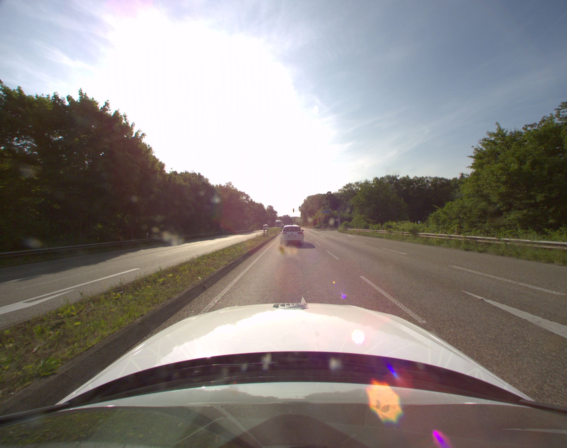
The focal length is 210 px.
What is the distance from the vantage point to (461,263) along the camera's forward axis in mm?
8091

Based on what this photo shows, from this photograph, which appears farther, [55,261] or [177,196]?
[177,196]

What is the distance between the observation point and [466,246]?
11.5 meters

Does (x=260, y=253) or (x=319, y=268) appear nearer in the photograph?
(x=319, y=268)

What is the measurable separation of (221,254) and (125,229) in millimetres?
27837

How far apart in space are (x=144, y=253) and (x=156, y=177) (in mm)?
15032

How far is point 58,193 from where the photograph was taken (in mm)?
19236

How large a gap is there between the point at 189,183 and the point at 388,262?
39.8m

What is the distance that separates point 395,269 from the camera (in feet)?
23.1

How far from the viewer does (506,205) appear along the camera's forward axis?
449 inches

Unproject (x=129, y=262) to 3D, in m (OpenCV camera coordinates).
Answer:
(-7.30, 1.82, 9.81)

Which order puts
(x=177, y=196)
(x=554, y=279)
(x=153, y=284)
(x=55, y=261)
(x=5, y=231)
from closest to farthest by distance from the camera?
(x=153, y=284) < (x=554, y=279) < (x=55, y=261) < (x=5, y=231) < (x=177, y=196)

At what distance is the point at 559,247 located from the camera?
804 cm

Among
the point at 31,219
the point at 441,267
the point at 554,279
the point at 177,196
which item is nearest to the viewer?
the point at 554,279

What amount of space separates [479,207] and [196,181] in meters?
41.6

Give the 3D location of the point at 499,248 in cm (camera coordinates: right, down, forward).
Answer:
(1001, 119, 1003)

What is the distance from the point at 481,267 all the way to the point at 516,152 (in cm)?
865

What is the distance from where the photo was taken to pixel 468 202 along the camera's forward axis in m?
14.4

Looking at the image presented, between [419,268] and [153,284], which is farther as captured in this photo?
[419,268]

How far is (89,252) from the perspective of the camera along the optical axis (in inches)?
634

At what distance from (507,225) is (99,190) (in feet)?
103

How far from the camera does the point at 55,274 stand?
7.93 metres

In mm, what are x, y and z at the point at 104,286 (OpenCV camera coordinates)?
(-4569, 1575, 5282)
